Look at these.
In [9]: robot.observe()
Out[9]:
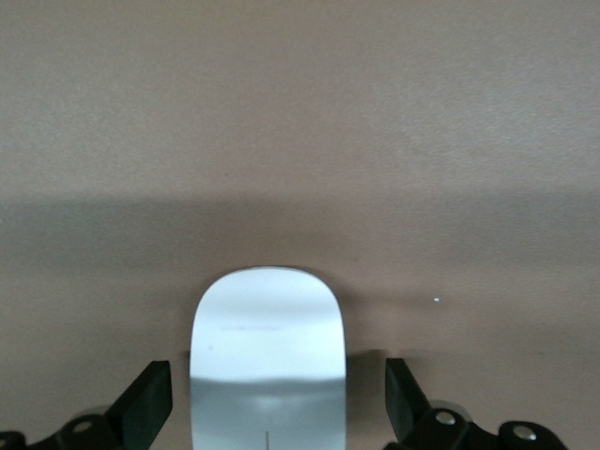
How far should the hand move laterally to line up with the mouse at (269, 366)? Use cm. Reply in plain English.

Approximately 0.2 cm to the left.

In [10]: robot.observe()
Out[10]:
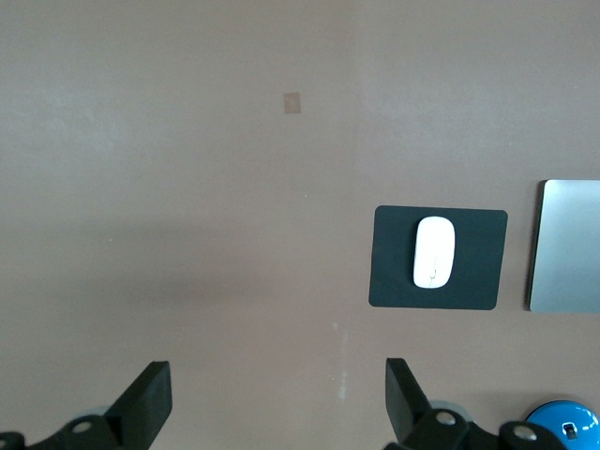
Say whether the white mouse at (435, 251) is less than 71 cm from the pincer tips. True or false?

true

